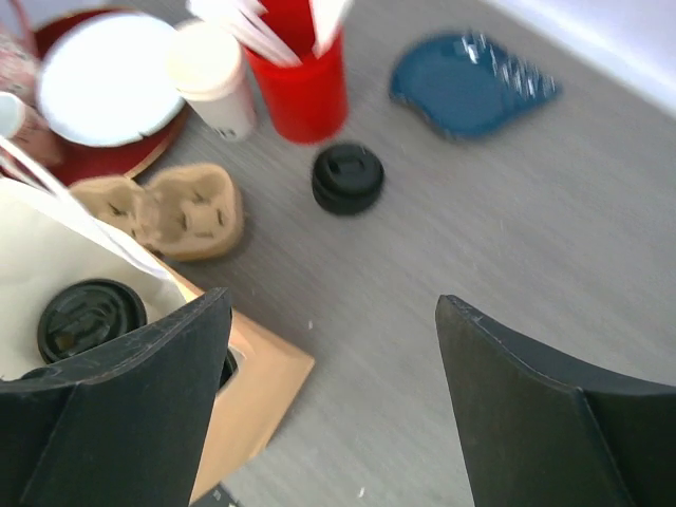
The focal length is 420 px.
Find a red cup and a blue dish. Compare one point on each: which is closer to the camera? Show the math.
Red cup: pixel (306, 94), depth ≈ 45.1 cm
Blue dish: pixel (468, 87), depth ≈ 54.4 cm
Comparison: 45.1 < 54.4
Closer: red cup
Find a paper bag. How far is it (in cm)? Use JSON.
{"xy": [55, 247], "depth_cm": 31.8}
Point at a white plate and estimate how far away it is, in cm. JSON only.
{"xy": [107, 94], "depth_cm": 56.7}
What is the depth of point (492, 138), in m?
0.537
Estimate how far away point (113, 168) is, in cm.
53.7
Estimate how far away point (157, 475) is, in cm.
9.1
